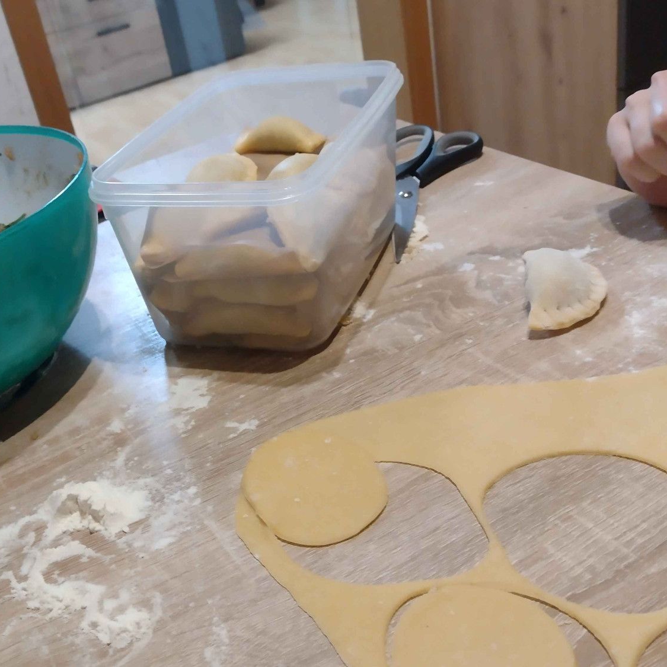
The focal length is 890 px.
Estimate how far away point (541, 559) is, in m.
0.465
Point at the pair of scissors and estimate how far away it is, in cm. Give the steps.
Location: (425, 172)
Endpoints: (393, 253), (452, 132)
Size in pixels = sqrt((452 - 393)^2 + (253 - 132)^2) = 135 px
Physical size ≈ 13.1 cm
Depth = focal length * physical size / size in pixels = 890 * 13.1 / 135 = 86.4 cm
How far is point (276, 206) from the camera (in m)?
0.595
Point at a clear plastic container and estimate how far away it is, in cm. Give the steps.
Location: (258, 222)
Endpoints: (147, 305), (401, 82)
Size in pixels = sqrt((401 - 147)^2 + (305 - 82)^2) = 338 px
Physical size ≈ 24.5 cm
Depth = focal length * physical size / size in pixels = 890 * 24.5 / 338 = 64.5 cm
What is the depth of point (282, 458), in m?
0.555
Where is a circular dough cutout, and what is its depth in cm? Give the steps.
Location: (476, 630)
Endpoints: (396, 628), (564, 637)
Size in pixels = sqrt((564 - 396)^2 + (637 - 628)^2) = 168 px
Physical size ≈ 8.4 cm
Depth = focal length * physical size / size in pixels = 890 * 8.4 / 168 = 44.5 cm
